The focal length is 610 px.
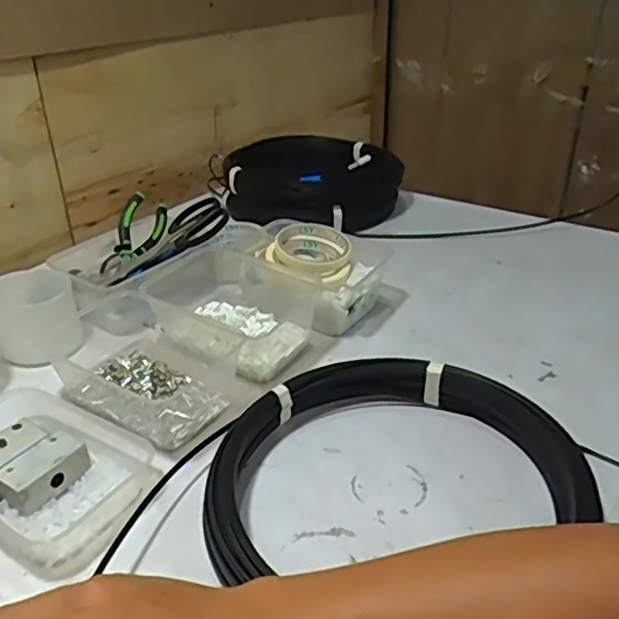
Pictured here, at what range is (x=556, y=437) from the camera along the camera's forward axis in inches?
18.71

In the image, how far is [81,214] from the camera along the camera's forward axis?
1015mm

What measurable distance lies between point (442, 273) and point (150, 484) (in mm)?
462

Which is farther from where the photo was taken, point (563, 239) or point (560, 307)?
point (563, 239)

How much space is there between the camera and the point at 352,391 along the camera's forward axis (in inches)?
22.61

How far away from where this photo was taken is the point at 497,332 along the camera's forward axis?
68.9 cm

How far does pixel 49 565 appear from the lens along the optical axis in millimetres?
436

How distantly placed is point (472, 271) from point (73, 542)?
569 millimetres

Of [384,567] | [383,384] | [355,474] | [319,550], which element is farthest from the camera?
[383,384]

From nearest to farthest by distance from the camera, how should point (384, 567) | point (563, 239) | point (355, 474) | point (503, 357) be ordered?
point (384, 567) < point (355, 474) < point (503, 357) < point (563, 239)

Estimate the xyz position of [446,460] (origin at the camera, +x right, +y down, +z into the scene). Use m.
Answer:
(0.114, 0.126, 0.512)

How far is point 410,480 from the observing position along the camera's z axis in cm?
49.6

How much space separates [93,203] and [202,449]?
64.9 centimetres

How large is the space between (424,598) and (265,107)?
3.804ft

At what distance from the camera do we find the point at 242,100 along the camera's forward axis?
1.25m

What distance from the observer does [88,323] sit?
0.69m

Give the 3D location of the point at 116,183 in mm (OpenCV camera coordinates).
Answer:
(-331, -217, 1053)

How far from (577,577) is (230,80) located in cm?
111.2

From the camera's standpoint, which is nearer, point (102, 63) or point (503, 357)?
point (503, 357)

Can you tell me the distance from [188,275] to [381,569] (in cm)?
50.7

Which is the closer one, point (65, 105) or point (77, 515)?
point (77, 515)

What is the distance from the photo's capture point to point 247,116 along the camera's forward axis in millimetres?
1287

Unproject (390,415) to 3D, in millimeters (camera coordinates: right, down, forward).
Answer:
(75, 98, 568)
